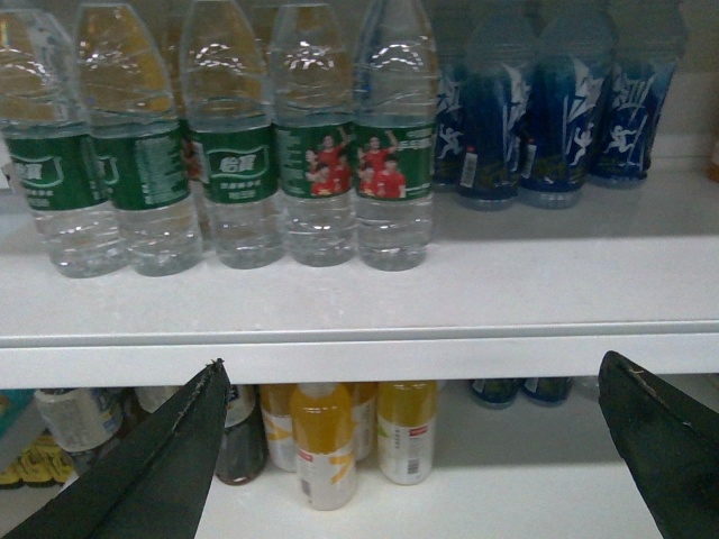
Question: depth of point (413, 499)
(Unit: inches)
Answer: Maybe 20 in.

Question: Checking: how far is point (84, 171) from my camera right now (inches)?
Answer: Around 13 in.

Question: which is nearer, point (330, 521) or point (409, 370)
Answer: The closer one is point (409, 370).

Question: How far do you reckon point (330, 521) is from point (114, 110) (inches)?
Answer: It comes to 17 in.

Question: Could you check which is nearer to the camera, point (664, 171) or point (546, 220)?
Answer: Point (546, 220), I think.

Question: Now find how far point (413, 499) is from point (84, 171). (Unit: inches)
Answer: Around 18 in, point to point.

